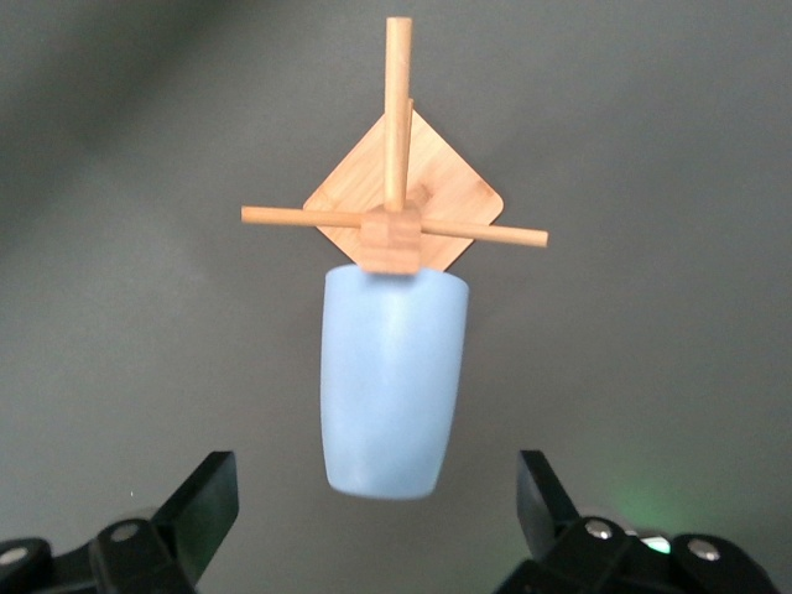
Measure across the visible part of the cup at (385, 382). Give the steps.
Real span ≈ 6.9 cm
Endpoints: (320, 378), (457, 387)
Span in the image = √((457 - 320)² + (387 - 378)²) = 137 px
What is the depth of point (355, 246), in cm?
52.9
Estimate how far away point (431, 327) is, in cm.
22.1
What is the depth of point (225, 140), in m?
0.516
